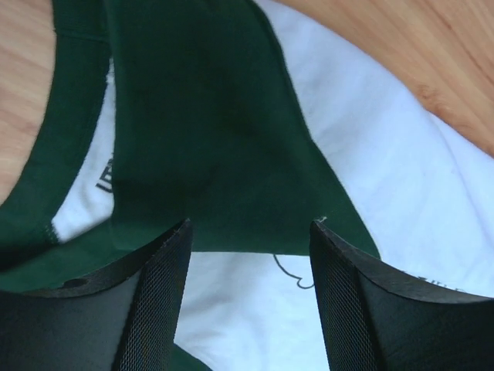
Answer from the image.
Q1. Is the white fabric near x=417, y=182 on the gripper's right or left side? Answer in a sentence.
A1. The side of the gripper that the white fabric near x=417, y=182 is on is the right.

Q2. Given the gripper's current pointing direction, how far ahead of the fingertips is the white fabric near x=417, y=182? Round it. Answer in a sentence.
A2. Looking down the gripper's axis, the fingertips are behind the white fabric near x=417, y=182 by 6 cm.

